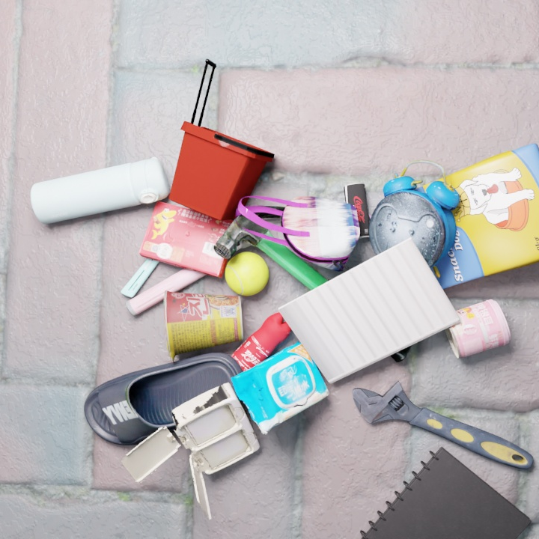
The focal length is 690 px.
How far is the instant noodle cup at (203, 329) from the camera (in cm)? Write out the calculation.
Edges: (166, 325), (242, 325)
Actual span ~ 11.3 cm
Apparent span = 242 - 166 = 76 px
Distance = focal length * actual span / apparent span = 690 * 11.3 / 76 = 102.6 cm
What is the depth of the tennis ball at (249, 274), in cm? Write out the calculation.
Edges: (223, 274), (269, 274)
Actual span ~ 6.8 cm
Apparent span = 269 - 223 = 46 px
Distance = focal length * actual span / apparent span = 690 * 6.8 / 46 = 102.0 cm
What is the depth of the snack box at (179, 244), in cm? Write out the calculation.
Edges: (143, 238), (225, 262)
Actual span ~ 13.0 cm
Apparent span = sqrt((225 - 143)**2 + (262 - 238)**2) = 85 px
Distance = focal length * actual span / apparent span = 690 * 13.0 / 85 = 105.5 cm
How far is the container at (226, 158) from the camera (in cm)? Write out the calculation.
Edges: (216, 67), (168, 197)
Actual span ~ 20.0 cm
Apparent span = sqrt((216 - 168)**2 + (197 - 67)**2) = 139 px
Distance = focal length * actual span / apparent span = 690 * 20.0 / 139 = 99.3 cm
